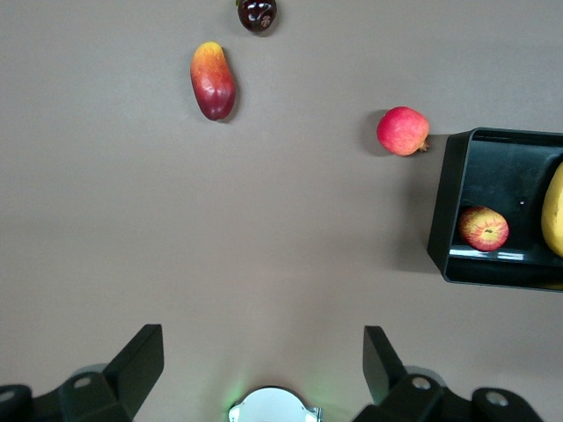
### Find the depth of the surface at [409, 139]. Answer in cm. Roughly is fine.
The camera is 53 cm from the surface at [409, 139].

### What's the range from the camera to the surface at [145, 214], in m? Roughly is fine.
Roughly 0.65 m.

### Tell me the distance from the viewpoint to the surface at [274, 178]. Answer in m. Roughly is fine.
I'd estimate 0.62 m.

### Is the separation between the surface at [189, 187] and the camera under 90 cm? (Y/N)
Y

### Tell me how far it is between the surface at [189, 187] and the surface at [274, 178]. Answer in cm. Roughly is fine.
It comes to 16 cm.

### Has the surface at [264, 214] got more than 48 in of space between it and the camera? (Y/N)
N

